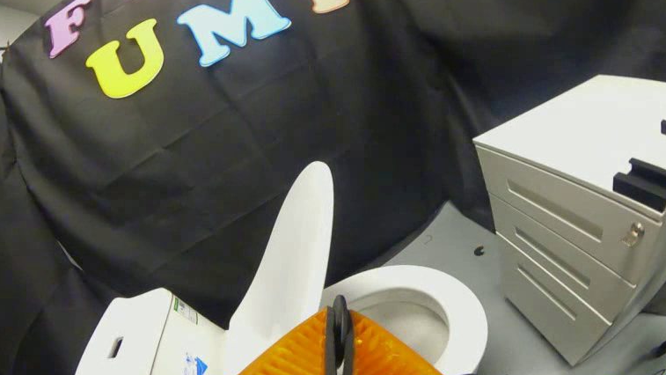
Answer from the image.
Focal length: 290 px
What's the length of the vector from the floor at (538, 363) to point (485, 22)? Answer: 47.0 inches.
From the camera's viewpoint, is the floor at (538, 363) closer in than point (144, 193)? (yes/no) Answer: Yes.
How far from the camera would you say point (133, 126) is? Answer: 32.5 inches.
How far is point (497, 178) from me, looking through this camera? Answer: 18.4 inches.
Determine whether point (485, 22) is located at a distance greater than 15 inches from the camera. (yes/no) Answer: Yes.
